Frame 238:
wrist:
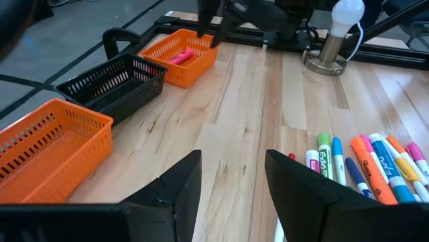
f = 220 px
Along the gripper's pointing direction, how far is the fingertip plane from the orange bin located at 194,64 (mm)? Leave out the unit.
347
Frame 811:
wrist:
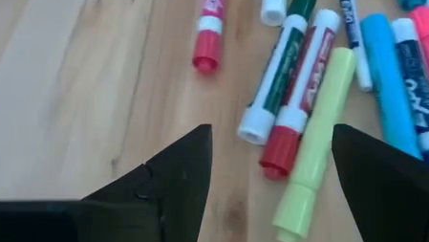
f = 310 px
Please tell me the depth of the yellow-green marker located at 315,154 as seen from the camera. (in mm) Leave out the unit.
169
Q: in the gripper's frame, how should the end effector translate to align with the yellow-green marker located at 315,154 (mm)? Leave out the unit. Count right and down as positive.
(27, 38)
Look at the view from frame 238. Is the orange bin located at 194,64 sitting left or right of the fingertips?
left
